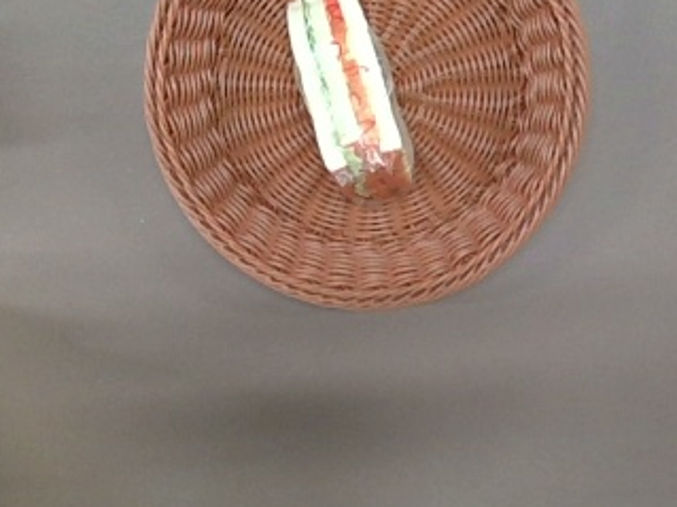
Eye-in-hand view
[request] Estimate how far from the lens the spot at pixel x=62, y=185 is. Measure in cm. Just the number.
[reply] 62.9
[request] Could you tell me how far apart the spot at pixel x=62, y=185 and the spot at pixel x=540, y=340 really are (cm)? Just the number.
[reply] 38.1
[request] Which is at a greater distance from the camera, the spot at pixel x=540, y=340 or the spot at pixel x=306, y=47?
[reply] spot at pixel x=540, y=340
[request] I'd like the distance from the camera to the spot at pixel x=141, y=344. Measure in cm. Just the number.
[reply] 65.0
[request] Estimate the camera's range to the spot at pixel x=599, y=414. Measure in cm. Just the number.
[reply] 63.7
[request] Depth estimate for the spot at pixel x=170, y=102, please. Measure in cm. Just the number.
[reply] 56.5
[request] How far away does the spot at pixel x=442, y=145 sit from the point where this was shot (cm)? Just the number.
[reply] 59.1
